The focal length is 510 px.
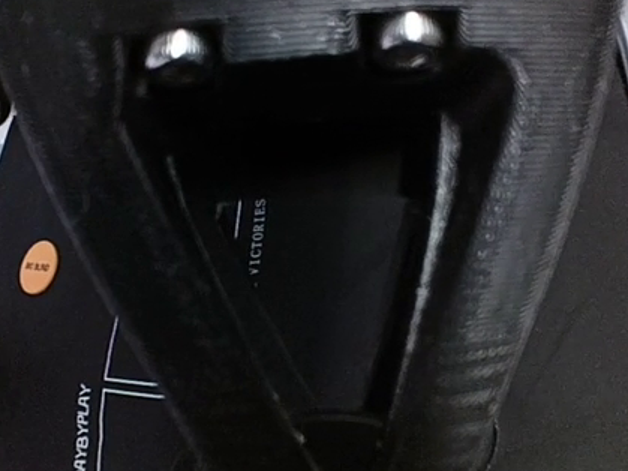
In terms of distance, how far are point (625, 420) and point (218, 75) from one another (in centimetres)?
25.2

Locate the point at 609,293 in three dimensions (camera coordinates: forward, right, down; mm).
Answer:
(233, 151, 32)

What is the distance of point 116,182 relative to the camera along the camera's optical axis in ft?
0.148

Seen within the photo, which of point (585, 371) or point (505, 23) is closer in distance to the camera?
point (505, 23)

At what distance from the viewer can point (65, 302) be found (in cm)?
37.5

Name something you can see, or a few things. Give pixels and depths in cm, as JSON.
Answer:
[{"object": "orange button", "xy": [39, 267], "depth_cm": 39.9}]

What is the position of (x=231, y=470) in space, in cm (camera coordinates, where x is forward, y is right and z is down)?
(5.7, -1.0, 2.9)

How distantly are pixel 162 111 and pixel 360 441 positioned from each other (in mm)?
47

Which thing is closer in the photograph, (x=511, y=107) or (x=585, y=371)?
(x=511, y=107)

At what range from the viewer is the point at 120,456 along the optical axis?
0.303m

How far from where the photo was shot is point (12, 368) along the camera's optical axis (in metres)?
0.371

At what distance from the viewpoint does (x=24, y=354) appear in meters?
0.372

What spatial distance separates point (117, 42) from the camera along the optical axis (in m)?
0.040

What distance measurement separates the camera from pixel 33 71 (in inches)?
1.57

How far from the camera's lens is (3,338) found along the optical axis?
389 millimetres

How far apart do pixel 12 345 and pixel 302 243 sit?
274mm

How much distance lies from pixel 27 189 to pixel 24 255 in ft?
0.246

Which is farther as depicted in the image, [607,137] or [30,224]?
[30,224]
